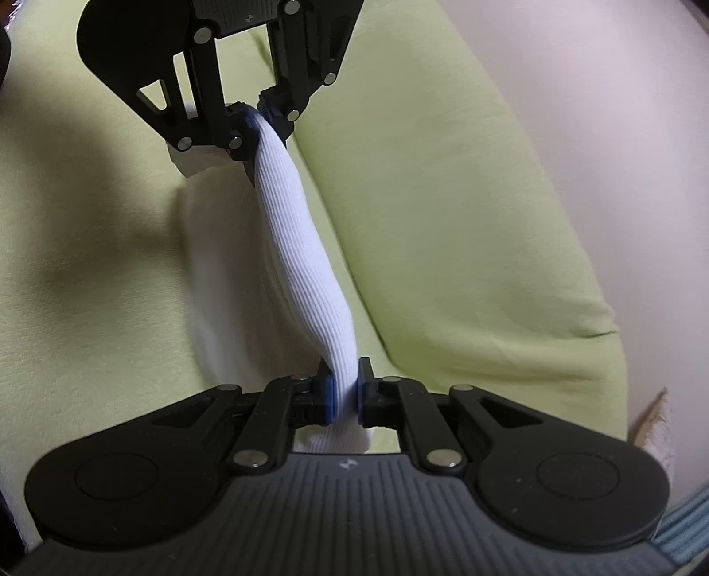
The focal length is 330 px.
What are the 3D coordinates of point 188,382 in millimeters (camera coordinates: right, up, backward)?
(-120, -74, -225)

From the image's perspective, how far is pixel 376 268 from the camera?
0.644 m

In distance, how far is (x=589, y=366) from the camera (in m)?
0.504

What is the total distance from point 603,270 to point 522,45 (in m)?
0.706

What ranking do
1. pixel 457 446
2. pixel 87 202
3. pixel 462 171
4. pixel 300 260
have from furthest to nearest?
pixel 462 171
pixel 87 202
pixel 300 260
pixel 457 446

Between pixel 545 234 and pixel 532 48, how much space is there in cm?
68.1

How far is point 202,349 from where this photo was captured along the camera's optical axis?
0.244 meters

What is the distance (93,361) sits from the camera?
0.161 m

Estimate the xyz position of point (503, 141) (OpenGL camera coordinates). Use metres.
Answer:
(0.296, 0.271, -0.536)

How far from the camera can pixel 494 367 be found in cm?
56.9

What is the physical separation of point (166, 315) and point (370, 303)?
0.473 metres

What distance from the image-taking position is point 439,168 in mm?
571

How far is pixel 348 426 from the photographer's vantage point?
111mm

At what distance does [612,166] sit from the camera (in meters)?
0.661

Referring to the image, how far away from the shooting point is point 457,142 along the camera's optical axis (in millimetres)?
557

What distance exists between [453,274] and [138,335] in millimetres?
516

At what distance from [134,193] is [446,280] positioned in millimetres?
513

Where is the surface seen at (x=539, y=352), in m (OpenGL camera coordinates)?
(0.360, -0.126, -0.537)

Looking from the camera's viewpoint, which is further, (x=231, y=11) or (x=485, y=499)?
(x=231, y=11)

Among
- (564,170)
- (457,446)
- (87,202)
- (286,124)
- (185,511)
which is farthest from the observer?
(564,170)

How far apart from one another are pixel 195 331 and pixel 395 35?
0.737m

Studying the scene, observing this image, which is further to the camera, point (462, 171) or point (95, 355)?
point (462, 171)

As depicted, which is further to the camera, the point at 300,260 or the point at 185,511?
the point at 300,260
